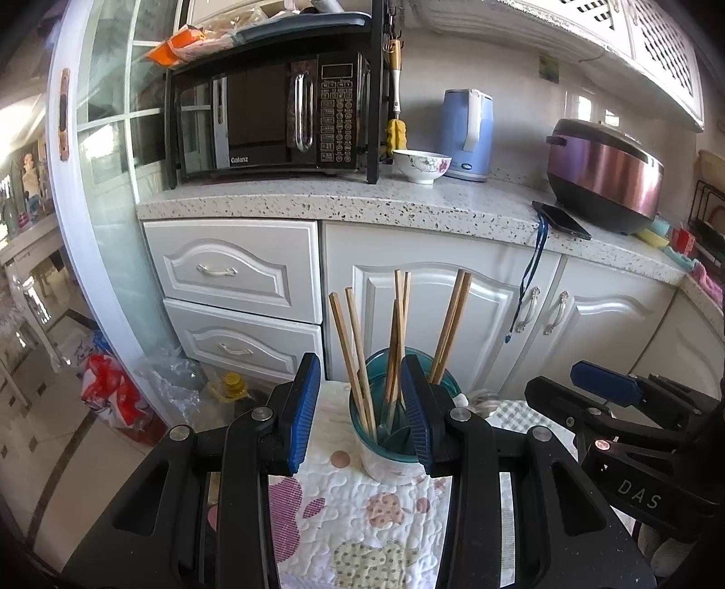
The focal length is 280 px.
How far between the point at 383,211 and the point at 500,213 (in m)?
0.19

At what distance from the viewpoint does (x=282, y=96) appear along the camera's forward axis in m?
0.42

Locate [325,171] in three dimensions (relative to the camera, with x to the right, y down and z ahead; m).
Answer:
(-0.071, -0.263, 0.549)

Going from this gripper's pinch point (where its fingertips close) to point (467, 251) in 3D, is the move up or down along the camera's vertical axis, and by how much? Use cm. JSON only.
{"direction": "up", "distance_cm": 11.1}

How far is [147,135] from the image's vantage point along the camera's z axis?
0.49 metres

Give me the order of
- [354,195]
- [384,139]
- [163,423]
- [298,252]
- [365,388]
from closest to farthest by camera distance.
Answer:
[365,388], [354,195], [298,252], [384,139], [163,423]

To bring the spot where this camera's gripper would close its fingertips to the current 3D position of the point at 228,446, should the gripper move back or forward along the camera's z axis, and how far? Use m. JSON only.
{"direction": "back", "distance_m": 0.067}

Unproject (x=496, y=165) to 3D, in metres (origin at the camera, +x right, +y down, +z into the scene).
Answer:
(0.434, -0.413, 0.735)

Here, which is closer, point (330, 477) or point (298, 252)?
point (330, 477)

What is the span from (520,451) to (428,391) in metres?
0.04

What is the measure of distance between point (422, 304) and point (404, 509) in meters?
0.36

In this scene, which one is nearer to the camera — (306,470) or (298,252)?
(306,470)

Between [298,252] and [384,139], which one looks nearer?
[298,252]

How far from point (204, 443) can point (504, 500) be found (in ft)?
1.23

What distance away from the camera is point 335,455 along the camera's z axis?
0.33 metres

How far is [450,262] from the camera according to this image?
46.5 cm

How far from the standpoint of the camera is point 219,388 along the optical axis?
60.5cm

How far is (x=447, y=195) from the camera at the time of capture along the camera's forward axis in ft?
1.52

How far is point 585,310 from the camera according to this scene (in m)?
0.45

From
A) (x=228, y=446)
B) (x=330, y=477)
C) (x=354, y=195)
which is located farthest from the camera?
(x=354, y=195)

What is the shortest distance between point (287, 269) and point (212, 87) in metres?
0.46

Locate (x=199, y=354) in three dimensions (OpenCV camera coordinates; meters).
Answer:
(-0.466, 0.172, 0.713)

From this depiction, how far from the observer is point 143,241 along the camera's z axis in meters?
0.57

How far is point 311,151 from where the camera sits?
483 millimetres

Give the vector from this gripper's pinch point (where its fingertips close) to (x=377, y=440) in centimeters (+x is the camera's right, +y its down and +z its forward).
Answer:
(2.1, 12.6, 15.1)

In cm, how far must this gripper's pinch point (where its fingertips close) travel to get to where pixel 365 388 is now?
13.8

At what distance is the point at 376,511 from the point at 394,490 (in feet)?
0.12
